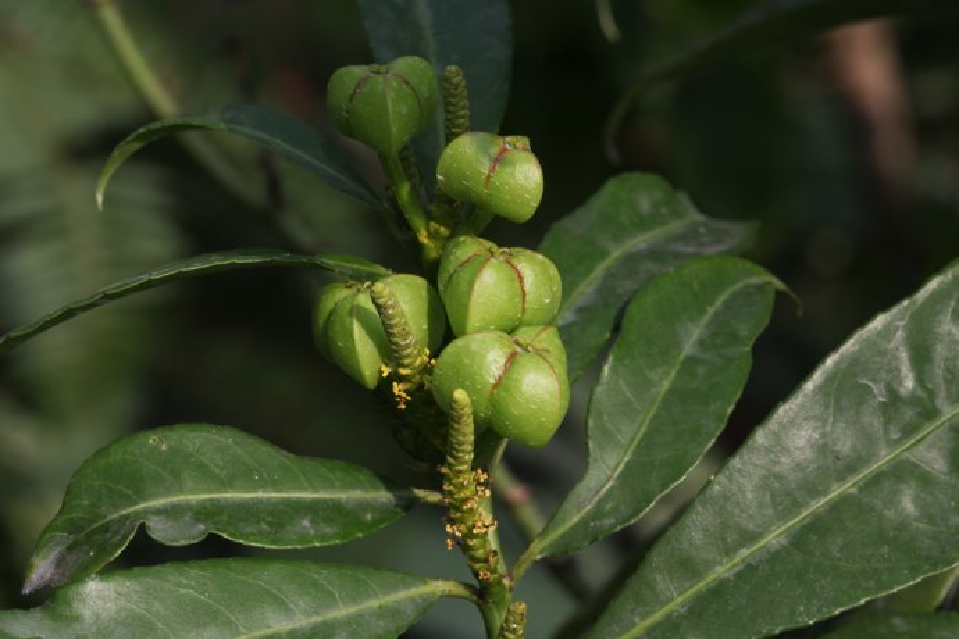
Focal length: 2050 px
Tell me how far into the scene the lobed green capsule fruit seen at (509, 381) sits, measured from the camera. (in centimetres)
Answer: Depth: 18.0 cm.
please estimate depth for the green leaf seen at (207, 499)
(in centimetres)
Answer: Its depth is about 18.8 cm.
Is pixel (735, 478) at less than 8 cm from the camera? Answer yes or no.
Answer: No.
